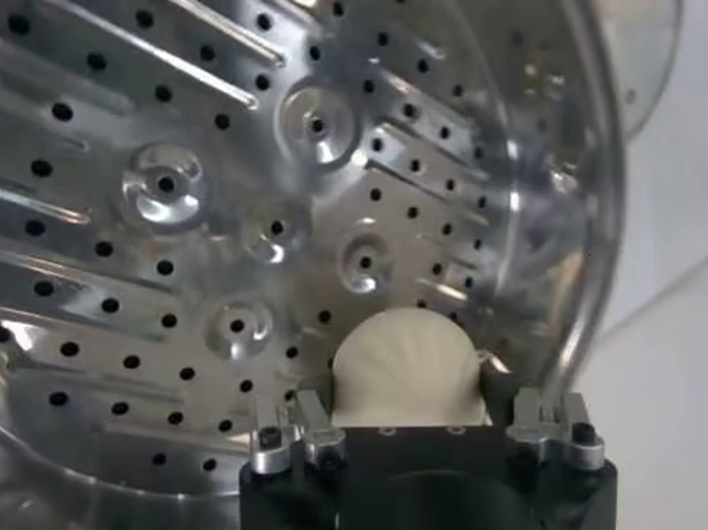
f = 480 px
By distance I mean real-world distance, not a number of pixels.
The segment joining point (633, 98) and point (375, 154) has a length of 0.406 meters.
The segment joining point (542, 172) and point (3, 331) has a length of 0.252 meters.
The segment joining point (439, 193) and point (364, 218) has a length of 0.046 meters.
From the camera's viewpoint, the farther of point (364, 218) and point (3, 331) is point (364, 218).
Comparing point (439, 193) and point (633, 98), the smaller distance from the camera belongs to point (439, 193).
